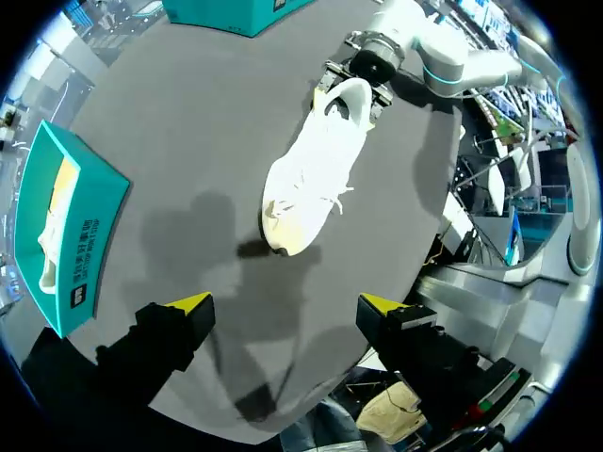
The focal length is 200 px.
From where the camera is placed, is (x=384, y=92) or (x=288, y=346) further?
(x=288, y=346)

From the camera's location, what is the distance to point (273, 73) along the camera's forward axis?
0.31 metres

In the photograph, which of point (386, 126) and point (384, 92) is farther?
point (386, 126)

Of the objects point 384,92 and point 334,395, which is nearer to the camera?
point 384,92

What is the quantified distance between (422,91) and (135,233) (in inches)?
30.21

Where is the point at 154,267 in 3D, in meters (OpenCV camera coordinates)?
(-0.257, 0.077, 0.291)

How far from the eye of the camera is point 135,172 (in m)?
0.27

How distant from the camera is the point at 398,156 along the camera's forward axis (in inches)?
14.48

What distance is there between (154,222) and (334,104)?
0.37 meters

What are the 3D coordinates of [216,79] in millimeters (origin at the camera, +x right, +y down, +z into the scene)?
(-155, -286, 290)

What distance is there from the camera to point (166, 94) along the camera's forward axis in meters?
0.27

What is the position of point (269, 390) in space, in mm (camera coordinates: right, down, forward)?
(-59, 382, 343)

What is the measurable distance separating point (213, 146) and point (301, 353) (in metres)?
0.43

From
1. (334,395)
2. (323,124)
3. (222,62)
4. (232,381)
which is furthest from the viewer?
(334,395)

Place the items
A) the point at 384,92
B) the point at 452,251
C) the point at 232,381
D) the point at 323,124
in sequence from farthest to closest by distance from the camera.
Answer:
the point at 452,251 → the point at 232,381 → the point at 384,92 → the point at 323,124

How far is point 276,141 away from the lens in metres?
0.32

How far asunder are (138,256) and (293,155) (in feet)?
1.08

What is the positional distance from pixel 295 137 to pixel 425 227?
345mm

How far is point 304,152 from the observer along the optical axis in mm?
252

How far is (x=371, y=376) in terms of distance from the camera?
49.14 inches

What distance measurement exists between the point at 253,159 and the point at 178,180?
0.14 meters

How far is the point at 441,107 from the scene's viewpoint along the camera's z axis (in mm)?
395

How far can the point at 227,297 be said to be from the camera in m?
0.32
